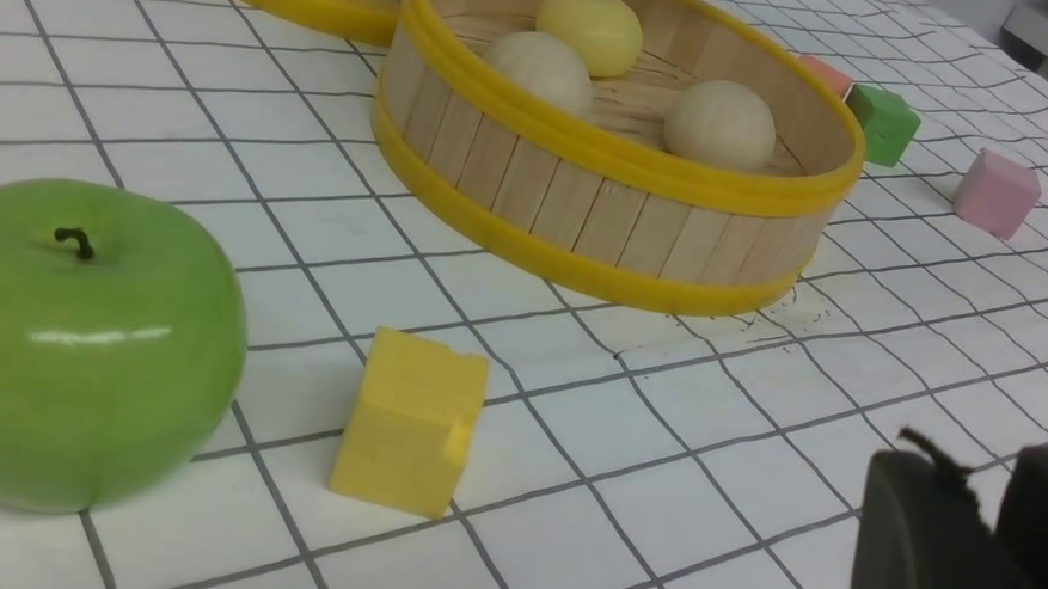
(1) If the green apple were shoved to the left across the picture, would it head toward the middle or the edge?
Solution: the edge
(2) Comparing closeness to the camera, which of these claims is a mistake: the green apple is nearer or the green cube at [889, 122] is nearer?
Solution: the green cube is nearer
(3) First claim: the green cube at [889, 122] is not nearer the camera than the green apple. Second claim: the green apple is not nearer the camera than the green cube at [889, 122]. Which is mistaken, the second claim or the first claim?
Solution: the second claim
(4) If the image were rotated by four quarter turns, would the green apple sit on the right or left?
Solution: left
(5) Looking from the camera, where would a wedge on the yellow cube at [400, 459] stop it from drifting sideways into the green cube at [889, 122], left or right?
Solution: right
